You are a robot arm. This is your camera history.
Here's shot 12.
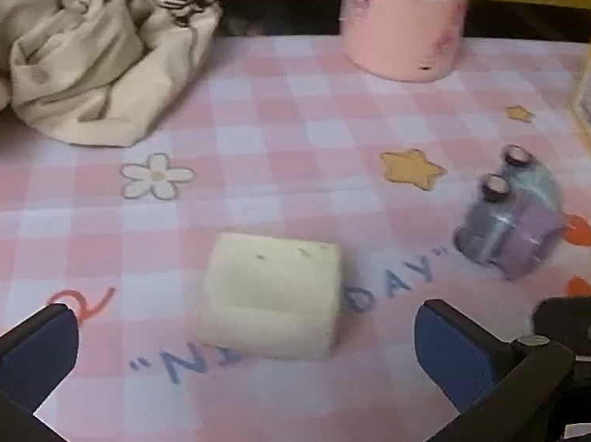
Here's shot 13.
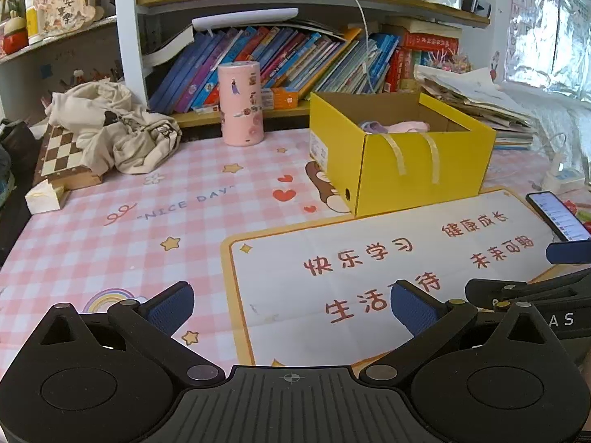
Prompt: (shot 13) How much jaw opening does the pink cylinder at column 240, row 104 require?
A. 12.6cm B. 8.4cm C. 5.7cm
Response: B

